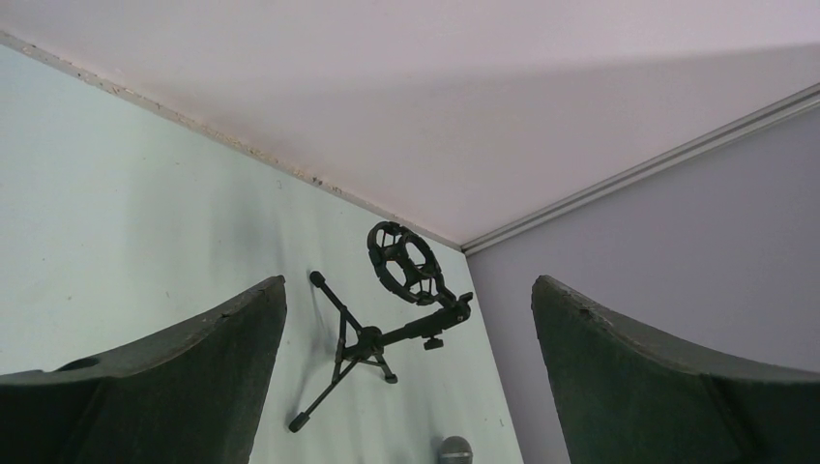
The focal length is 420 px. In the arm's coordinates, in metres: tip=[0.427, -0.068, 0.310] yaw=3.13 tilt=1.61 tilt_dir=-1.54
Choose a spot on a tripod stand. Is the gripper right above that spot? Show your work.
Tripod stand: at (425, 328)
Going straight down, the gripper lands at: (64, 448)
Offset right in the picture ~ 0.234 m
Offset up in the picture ~ 0.151 m
Picture right, in the arm's axes = (cos(yaw), sin(yaw)) = (cos(3.13), sin(3.13)) = (-1.000, 0.012)
Picture up, in the arm's axes = (-sin(yaw), cos(yaw)) = (-0.012, -1.000)
Move = offset right * picture right + offset up * picture up = 0.234 * (-1.000, 0.012) + 0.151 * (-0.012, -1.000) = (-0.236, -0.148) m
Target = tip + move = (0.427, -0.068) + (-0.236, -0.148) = (0.191, -0.216) m
Distance to move = sqrt((-0.236)**2 + (-0.148)**2) = 0.279 m
Lined up (within 0.02 m)? 0.279 >= 0.02, so no
